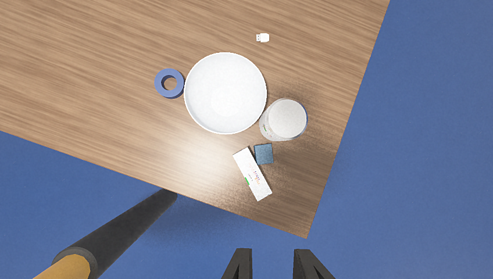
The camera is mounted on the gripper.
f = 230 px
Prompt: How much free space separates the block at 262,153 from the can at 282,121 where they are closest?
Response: Roughly 0.7cm.

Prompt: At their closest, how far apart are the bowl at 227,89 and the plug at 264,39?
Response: Roughly 8.5cm.

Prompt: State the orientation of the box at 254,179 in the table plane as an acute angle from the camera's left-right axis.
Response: Roughly 61°.

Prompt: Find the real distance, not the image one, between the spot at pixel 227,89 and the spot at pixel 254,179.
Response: Roughly 19.9cm.

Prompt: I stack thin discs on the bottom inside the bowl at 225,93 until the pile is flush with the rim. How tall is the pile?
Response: Roughly 7.3cm.

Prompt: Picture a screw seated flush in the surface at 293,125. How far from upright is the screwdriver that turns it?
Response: Roughly 0°.

